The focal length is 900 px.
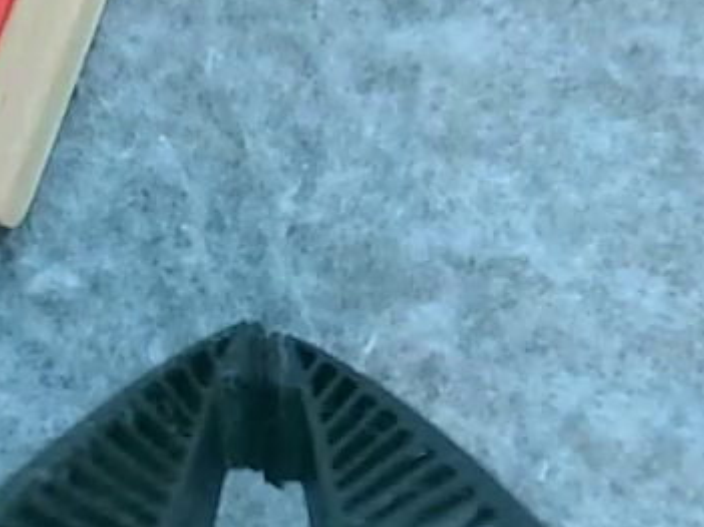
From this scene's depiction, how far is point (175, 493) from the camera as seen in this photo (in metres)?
0.095

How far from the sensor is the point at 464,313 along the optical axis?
13.7 cm

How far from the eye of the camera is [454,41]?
14.1cm

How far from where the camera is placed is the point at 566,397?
13.7cm

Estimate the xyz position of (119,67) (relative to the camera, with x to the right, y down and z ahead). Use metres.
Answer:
(-0.037, -0.031, 0.140)

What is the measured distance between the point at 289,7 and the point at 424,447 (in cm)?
7.4

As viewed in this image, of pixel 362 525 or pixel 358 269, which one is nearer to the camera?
pixel 362 525

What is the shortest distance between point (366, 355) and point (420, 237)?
20mm

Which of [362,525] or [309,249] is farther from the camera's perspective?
[309,249]

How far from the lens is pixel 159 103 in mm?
139

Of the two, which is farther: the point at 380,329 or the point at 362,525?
the point at 380,329

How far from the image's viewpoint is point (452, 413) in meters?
0.136

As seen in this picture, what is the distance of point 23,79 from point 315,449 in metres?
0.072

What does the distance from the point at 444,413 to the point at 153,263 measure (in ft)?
0.161

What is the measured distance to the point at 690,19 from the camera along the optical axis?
0.464 feet

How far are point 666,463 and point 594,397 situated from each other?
0.045 ft

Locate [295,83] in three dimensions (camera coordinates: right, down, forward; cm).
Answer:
(-0.9, -2.8, 14.0)

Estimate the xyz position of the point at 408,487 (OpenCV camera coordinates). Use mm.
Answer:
(6, 23, 97)

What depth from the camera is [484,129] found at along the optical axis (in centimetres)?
14.0

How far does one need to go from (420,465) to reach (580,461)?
0.149 ft

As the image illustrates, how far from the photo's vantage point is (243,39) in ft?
0.460
